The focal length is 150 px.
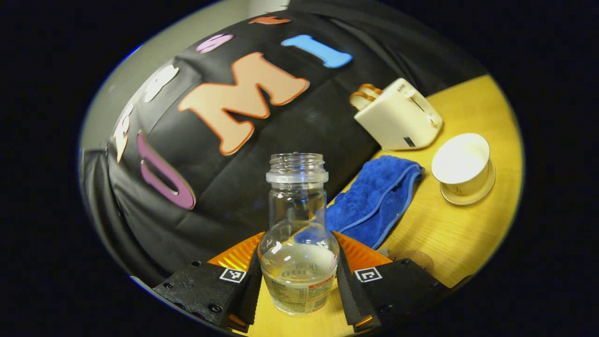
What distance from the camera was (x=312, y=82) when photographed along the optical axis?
39.7cm

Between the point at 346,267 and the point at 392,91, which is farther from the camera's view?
the point at 392,91

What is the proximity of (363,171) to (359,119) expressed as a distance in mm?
170

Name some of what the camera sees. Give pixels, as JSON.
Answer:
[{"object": "clear water bottle", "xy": [297, 234]}, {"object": "white teacup", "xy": [462, 164]}]

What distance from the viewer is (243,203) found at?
431 mm

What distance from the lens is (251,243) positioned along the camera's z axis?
0.10 m

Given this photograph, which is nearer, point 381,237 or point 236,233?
point 381,237

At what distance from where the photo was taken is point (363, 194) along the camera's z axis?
11.16 inches

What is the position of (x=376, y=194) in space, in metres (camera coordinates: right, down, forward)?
(0.146, 0.050, 0.253)

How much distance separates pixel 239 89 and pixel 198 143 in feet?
0.75

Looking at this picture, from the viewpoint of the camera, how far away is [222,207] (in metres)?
0.42

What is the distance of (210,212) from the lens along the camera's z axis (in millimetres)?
424

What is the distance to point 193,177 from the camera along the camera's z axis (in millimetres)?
392

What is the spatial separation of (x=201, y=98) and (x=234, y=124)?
6.92 inches

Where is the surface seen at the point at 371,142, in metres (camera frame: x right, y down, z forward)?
(0.233, -0.103, 0.437)

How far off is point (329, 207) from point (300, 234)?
33.4 cm

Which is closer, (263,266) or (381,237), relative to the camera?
(263,266)

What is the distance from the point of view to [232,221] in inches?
17.33
